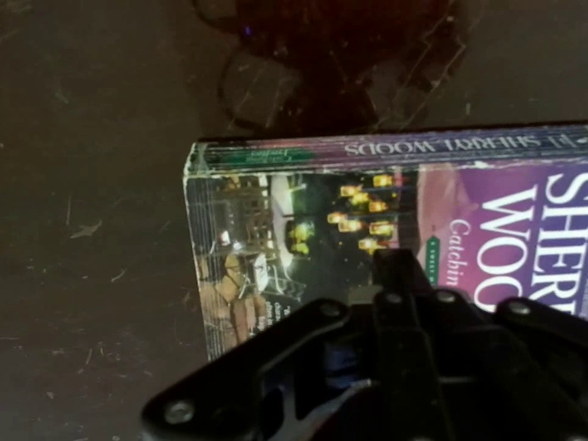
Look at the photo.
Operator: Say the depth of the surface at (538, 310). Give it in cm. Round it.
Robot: About 12cm.
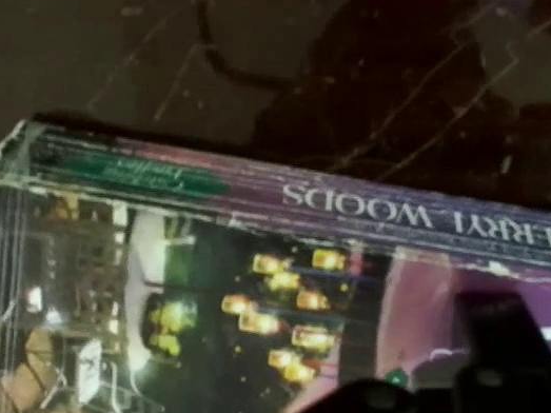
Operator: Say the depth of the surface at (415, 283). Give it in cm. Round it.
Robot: About 16cm.
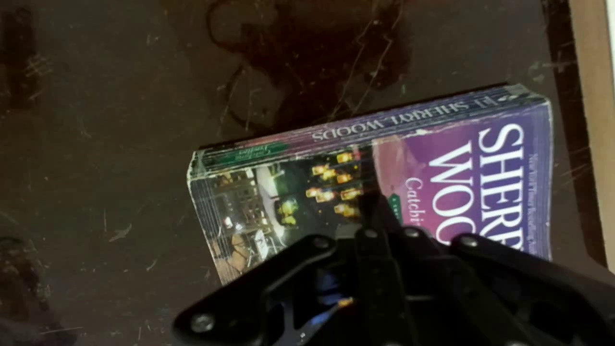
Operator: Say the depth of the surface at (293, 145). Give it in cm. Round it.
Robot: About 17cm.
